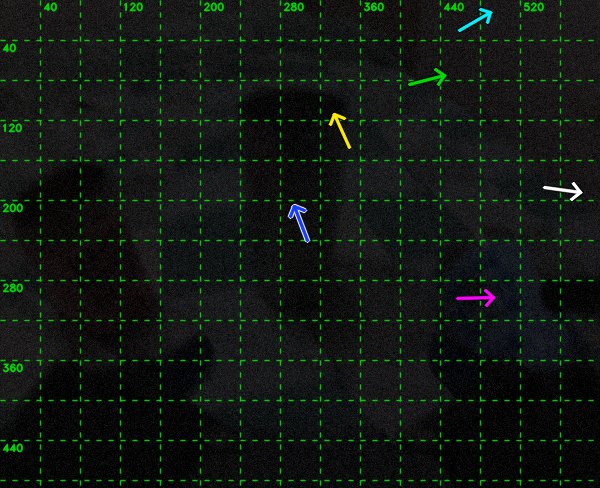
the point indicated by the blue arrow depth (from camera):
19.3cm
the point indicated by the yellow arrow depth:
18.0cm
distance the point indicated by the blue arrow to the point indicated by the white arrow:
154.5cm
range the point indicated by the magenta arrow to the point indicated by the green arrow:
221.5cm
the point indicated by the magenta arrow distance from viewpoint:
17.2cm
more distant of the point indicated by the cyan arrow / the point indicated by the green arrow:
The point indicated by the green arrow
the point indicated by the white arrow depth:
110.9cm
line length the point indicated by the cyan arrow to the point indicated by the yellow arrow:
193.2cm
